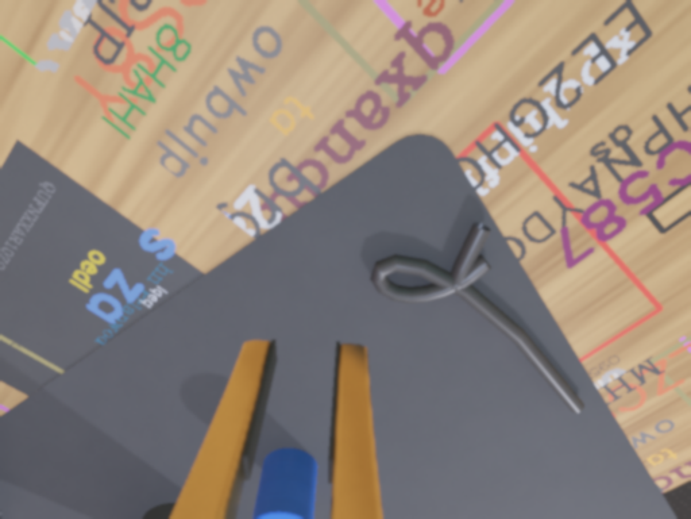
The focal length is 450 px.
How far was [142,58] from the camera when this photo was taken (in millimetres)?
136

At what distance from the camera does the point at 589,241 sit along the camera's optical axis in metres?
0.16

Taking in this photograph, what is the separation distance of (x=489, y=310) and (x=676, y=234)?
71 mm

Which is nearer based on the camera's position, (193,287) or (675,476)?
(193,287)

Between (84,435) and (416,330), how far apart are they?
0.548ft

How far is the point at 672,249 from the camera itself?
0.540 feet

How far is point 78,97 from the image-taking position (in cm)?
14.2

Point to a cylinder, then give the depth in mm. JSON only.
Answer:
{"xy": [286, 485], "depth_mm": 199}

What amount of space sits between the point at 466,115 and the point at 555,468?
0.18m

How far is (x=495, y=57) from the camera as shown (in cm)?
13.5

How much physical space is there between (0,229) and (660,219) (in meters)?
0.24

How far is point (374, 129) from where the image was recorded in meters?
0.15

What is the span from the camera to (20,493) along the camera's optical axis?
0.24 metres

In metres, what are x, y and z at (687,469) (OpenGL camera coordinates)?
(0.169, -0.104, -0.222)

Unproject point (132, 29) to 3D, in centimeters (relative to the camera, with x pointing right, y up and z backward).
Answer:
(-6.3, 6.8, -13.3)

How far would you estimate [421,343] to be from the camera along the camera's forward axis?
0.19 meters

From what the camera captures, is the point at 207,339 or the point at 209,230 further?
the point at 207,339

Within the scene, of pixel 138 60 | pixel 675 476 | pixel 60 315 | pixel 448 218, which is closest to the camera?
pixel 138 60
